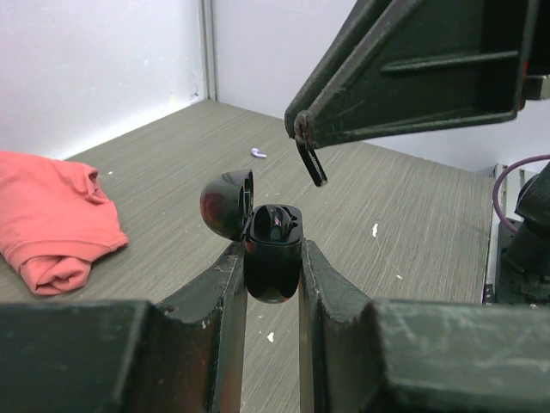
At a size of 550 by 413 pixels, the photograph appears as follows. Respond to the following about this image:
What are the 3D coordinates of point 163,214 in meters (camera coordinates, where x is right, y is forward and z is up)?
(-0.166, 0.502, -0.010)

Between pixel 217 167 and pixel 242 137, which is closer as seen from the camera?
pixel 217 167

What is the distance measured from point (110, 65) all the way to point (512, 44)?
2.377 ft

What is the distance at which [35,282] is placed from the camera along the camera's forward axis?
36.0 centimetres

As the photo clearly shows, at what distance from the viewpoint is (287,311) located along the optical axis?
377 millimetres

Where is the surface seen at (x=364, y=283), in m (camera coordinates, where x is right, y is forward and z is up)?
(0.110, 0.415, -0.093)

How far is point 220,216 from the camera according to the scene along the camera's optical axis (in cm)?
11.3

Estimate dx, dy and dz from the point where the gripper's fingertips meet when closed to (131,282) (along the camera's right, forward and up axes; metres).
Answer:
(-0.168, 0.248, -0.071)

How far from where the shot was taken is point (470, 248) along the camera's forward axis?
1.561 ft

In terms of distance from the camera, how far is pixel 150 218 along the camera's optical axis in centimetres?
49.1

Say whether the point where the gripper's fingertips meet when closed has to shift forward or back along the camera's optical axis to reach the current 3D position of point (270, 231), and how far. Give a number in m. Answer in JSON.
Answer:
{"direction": "back", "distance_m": 0.037}

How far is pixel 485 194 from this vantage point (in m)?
0.592

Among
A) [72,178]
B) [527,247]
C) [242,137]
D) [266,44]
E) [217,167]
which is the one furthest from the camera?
[266,44]

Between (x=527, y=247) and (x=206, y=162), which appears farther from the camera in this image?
(x=206, y=162)

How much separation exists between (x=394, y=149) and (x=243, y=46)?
1.453ft

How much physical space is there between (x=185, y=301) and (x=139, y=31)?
77.9 centimetres

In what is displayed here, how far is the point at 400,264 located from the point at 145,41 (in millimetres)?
678

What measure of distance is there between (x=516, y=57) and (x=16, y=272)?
0.503 m

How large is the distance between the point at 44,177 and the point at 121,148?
8.36 inches

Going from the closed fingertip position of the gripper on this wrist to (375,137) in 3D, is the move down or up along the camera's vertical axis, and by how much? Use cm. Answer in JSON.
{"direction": "up", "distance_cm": 4.3}

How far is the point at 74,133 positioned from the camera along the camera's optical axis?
2.130 ft

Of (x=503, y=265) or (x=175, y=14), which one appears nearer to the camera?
(x=503, y=265)

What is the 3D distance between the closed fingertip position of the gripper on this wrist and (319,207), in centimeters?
39.3

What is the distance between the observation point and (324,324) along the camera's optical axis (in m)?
0.065

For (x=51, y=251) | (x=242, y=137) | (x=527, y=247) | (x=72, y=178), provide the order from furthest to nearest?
(x=242, y=137)
(x=72, y=178)
(x=527, y=247)
(x=51, y=251)

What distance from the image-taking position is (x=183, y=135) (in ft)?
2.352

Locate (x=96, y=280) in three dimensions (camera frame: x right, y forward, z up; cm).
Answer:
(-21.2, 39.8, -8.6)
